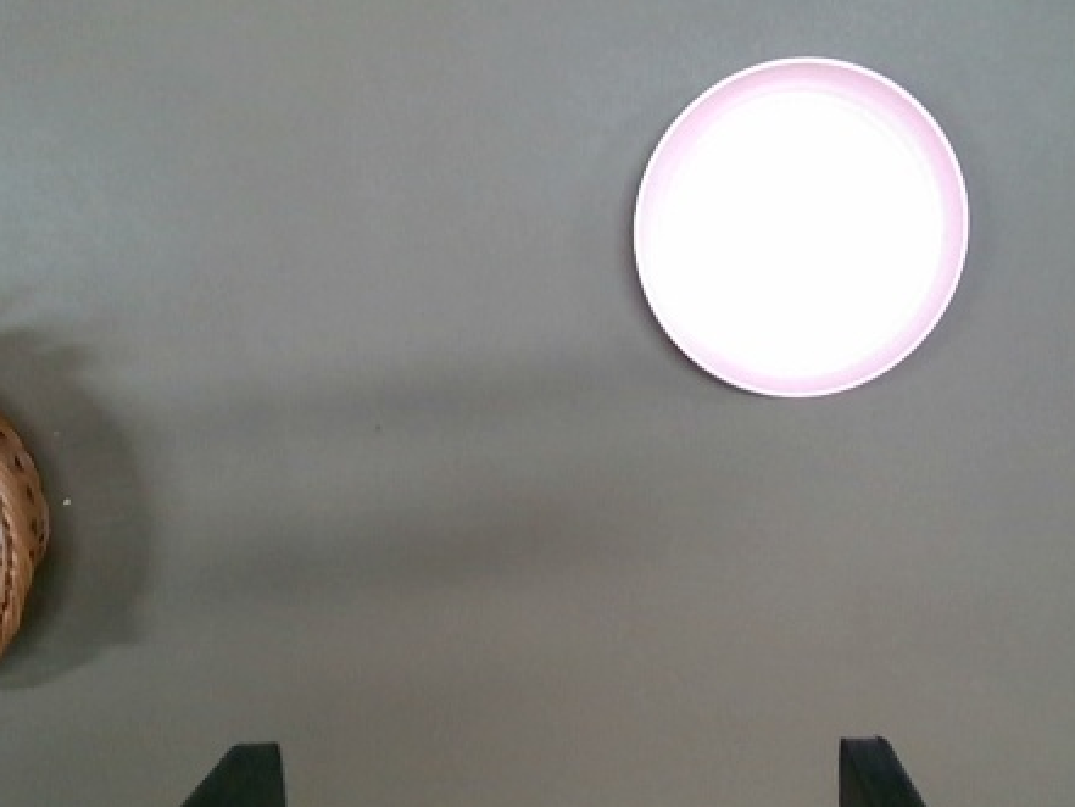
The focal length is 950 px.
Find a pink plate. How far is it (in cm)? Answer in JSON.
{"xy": [800, 208], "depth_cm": 56.5}
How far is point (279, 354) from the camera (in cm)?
59.6
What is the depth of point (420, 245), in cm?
58.1
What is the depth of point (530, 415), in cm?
60.1
